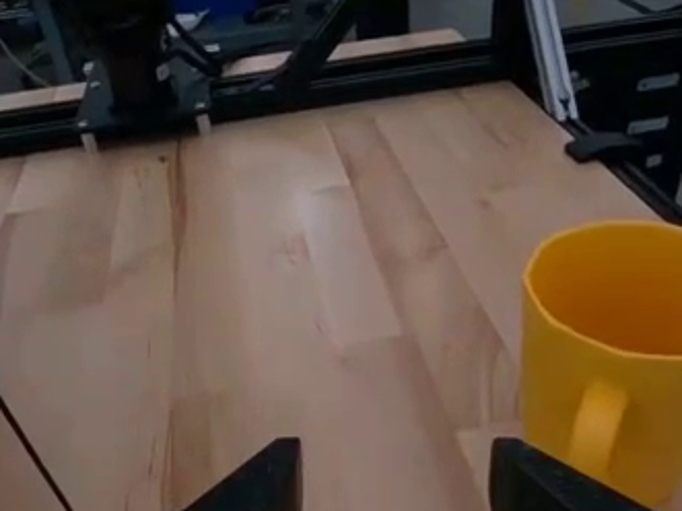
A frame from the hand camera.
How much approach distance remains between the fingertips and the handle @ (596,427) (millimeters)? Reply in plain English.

Depth-wise, along the approach, the handle @ (596,427) lies in front of the fingers by 100 mm.

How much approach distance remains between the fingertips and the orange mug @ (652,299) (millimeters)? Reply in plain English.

Depth-wise, along the approach, the orange mug @ (652,299) lies in front of the fingers by 183 mm.

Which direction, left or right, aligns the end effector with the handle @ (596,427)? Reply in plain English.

To bring the tool in line with the handle @ (596,427), nudge it right.

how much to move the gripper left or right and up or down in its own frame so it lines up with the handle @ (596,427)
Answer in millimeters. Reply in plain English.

To center the handle @ (596,427) on the tool axis, the gripper moves 71 mm to the right and 40 mm down.

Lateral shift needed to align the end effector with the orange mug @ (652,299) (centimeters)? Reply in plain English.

Lining my fingers up with the orange mug @ (652,299) takes a sideways move of 12.1 cm to the right.

